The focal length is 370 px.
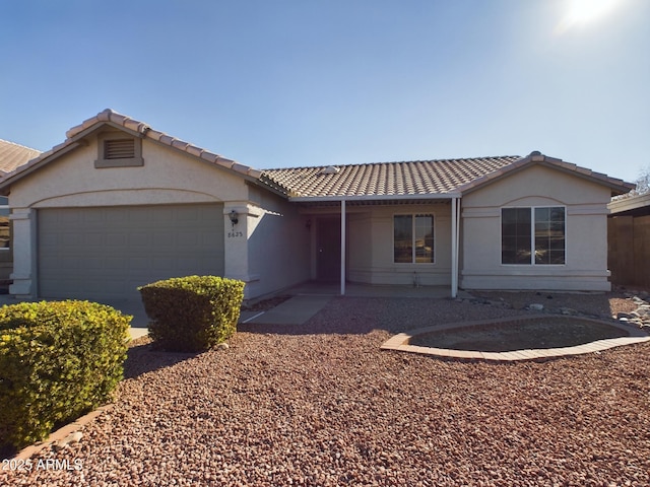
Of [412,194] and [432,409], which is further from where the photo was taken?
[412,194]

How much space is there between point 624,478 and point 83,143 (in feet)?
40.4

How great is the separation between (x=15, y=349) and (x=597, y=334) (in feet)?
28.2

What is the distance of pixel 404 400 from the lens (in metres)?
4.03

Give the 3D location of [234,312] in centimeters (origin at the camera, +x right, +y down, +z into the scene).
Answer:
(-156, 119, 640)

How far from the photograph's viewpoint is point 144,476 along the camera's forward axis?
280cm

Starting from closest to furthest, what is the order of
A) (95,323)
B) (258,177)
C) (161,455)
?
(161,455) → (95,323) → (258,177)

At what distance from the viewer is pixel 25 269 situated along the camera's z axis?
10664mm

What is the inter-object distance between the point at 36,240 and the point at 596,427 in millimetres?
13209

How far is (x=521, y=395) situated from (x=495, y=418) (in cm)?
74

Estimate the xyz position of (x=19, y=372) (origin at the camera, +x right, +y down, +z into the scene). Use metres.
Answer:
(-2.51, 1.06, 3.07)

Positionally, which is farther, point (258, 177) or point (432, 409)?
point (258, 177)

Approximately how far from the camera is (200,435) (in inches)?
132

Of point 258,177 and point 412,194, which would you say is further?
point 412,194

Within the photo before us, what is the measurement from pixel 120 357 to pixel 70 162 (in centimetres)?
859

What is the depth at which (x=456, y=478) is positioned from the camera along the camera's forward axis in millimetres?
2762

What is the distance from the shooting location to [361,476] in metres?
2.79

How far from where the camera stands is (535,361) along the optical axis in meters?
5.18

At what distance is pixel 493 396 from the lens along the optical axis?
13.6 feet

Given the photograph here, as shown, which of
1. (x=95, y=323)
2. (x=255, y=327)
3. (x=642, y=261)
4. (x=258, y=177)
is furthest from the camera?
(x=642, y=261)

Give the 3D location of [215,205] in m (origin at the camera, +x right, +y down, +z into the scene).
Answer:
(-2.85, -1.00, 9.77)

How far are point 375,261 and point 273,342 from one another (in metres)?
7.84

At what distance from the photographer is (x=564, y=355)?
5.36 m
